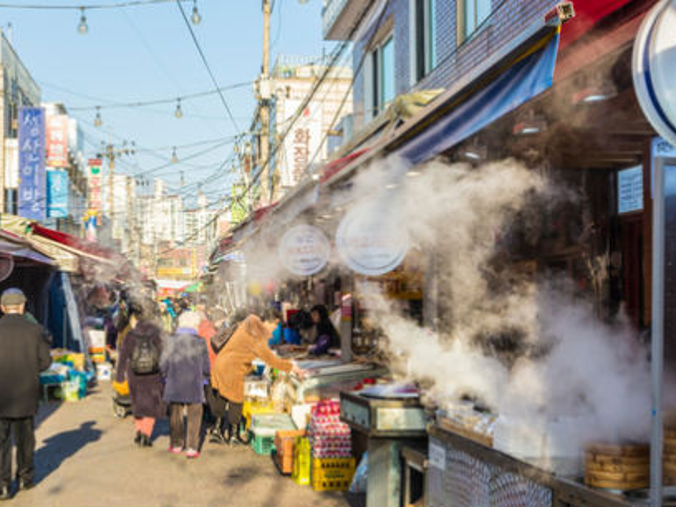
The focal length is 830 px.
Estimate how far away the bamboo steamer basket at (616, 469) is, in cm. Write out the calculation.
Edges: (583, 466), (649, 466)
Physical size ≈ 29.3 cm
Size in the image = 649 - 583 = 66 px
Depth = focal length * physical size / size in the image = 830 * 29.3 / 66 = 368.5 cm
